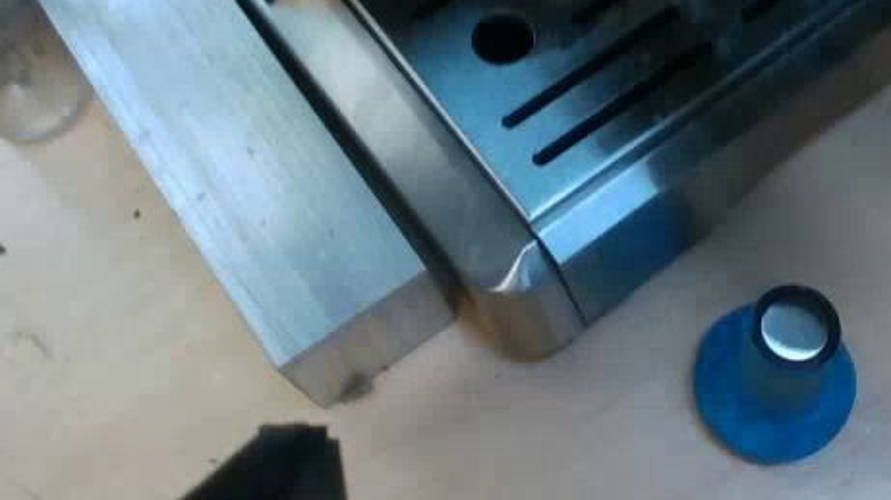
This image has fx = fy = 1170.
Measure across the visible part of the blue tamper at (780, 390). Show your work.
Actual size ≈ 5.0 cm
Edge pixels: (738, 307), (812, 454)
Size in pixels = √((812 - 738)² + (454 - 307)²) = 165 px
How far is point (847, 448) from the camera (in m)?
0.368
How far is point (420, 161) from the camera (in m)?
0.347
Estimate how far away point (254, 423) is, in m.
0.375
